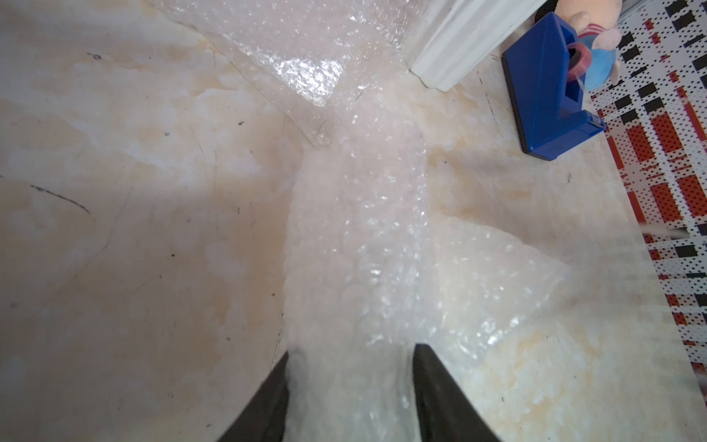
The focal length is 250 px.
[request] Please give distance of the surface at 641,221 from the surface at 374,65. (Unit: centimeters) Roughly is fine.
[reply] It's about 60 cm.
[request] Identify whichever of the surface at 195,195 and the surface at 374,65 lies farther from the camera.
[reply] The surface at 374,65, by depth.
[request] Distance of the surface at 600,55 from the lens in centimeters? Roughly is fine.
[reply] 35 cm.
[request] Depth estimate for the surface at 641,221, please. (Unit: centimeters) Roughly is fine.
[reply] Its depth is about 47 cm.
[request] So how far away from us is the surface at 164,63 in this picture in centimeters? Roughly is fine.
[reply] 15 cm from the camera.
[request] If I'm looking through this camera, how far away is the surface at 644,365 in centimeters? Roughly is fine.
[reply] 32 cm or so.
